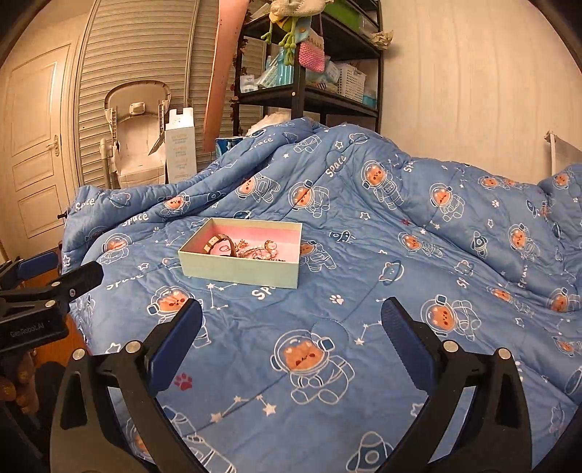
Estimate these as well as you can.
Grasp planning: width of the box near 196,263?
=> 22.0 centimeters
When you look at this photo, can you tell me which of the two, the quilt near 290,380 or the box near 196,263, is positioned farther away from the camera that took it?
=> the box
